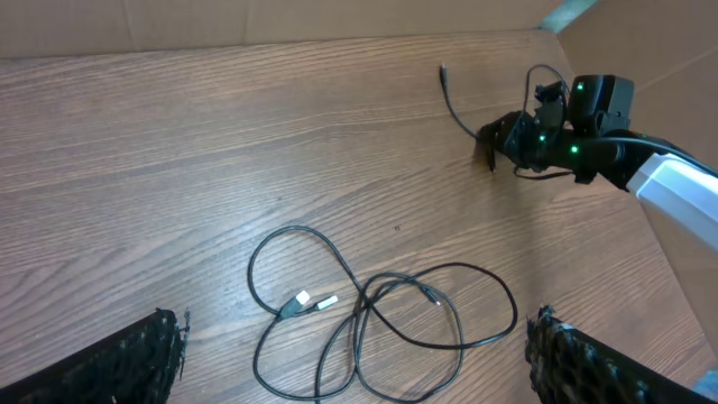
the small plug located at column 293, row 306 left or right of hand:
left
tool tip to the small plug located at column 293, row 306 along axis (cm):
28.4
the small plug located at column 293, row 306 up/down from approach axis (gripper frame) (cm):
down: 24.8
